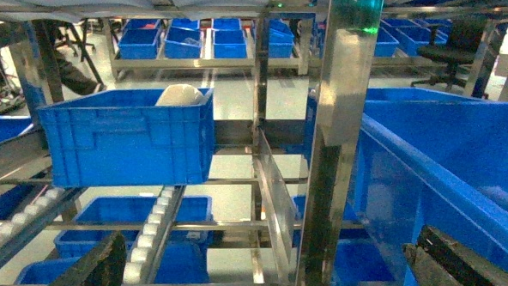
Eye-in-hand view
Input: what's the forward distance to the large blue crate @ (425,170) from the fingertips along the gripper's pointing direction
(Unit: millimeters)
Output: 199
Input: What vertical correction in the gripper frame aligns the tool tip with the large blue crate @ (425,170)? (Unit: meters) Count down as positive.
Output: 0.098
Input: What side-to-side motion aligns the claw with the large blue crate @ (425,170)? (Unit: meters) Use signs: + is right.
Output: 0.163
